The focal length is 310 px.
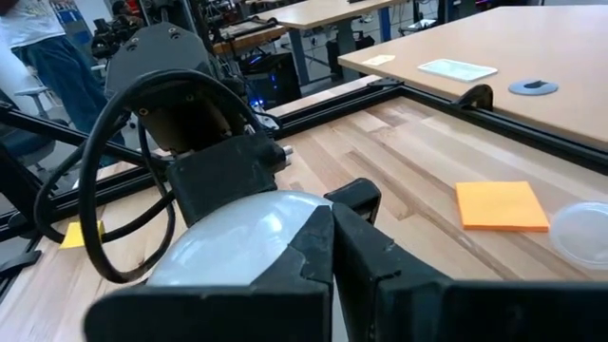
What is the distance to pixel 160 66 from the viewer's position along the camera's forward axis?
0.561 ft

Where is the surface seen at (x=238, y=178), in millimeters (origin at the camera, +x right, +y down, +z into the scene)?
(-32, 4, 154)

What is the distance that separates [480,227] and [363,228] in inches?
11.55

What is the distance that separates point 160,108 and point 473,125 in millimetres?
485

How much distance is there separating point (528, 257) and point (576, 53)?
638 mm

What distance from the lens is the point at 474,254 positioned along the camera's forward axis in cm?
29.9

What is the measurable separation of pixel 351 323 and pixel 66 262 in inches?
19.66

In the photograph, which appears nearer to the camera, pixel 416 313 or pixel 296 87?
pixel 416 313

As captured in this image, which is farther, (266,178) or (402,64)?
(402,64)

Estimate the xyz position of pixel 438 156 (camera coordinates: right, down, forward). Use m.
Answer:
(0.197, -0.020, 0.451)

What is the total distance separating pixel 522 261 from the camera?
0.924 feet

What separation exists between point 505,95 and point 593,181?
28.1 cm

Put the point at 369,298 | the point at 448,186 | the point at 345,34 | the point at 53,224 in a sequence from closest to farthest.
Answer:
1. the point at 369,298
2. the point at 448,186
3. the point at 53,224
4. the point at 345,34

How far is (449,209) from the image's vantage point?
0.36 meters

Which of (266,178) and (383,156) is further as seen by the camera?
(383,156)

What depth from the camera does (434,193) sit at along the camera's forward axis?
38.7 cm

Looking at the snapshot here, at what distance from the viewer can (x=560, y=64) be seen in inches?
25.25

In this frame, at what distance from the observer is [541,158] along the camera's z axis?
1.306 feet

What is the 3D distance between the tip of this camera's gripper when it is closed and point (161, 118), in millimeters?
126

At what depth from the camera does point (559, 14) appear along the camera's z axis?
94.7 cm

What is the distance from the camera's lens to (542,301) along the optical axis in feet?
0.11

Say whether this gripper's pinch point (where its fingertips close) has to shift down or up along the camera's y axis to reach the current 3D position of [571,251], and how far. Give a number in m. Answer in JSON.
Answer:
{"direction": "down", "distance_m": 0.052}

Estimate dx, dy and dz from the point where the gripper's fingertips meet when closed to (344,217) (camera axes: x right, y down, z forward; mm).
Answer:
(2, -5, -16)

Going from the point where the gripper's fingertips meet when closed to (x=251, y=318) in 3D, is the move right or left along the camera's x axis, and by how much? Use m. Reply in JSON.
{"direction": "left", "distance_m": 0.016}

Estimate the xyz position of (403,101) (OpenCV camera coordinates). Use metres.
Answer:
(0.208, -0.144, 0.644)

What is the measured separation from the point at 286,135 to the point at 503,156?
0.37 m

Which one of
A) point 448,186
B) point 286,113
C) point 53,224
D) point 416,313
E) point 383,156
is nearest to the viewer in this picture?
point 416,313
